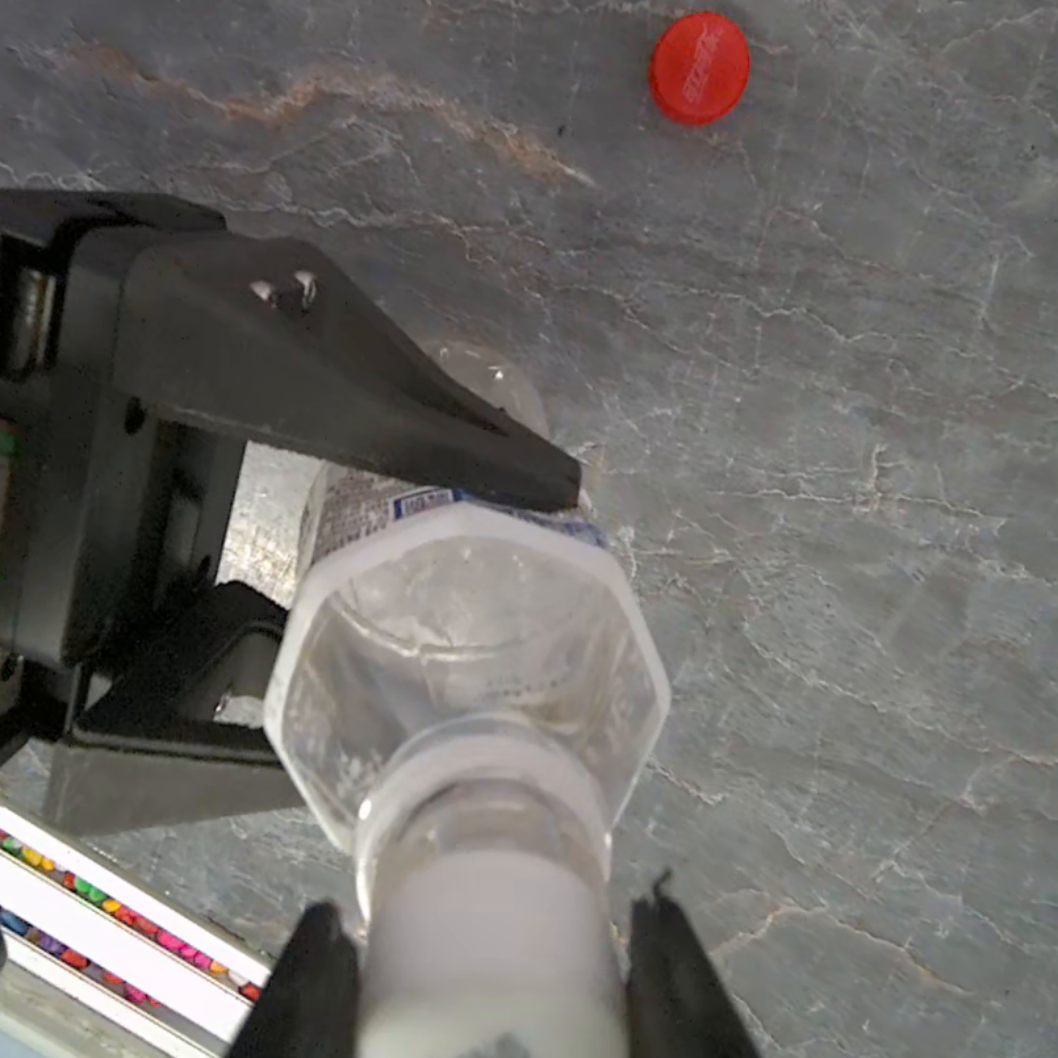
Is the breadth of the red cap @ (703,57) smaller than 5 centimetres?
Yes
In this picture, how far from the camera is the small round white plastic cap @ (493,1042)? (in cm)
8.4 centimetres
